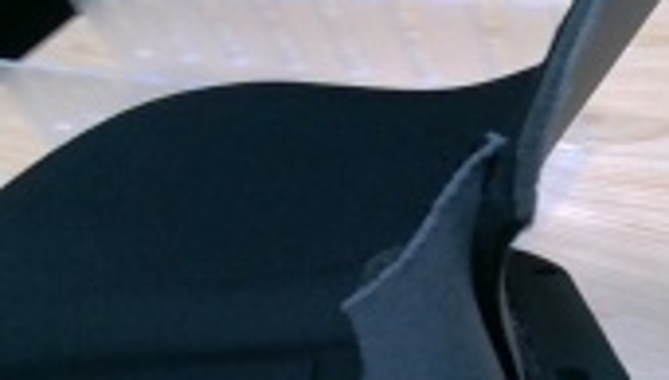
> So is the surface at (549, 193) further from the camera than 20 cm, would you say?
yes
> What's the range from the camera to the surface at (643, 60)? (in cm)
Roughly 37.1 cm from the viewpoint.
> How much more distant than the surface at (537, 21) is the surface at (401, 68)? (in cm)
About 6.3 cm further away.
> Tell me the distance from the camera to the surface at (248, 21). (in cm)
42.5 cm, roughly.
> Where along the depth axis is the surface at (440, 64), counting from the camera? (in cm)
36.6 cm, roughly.
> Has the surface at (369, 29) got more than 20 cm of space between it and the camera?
yes
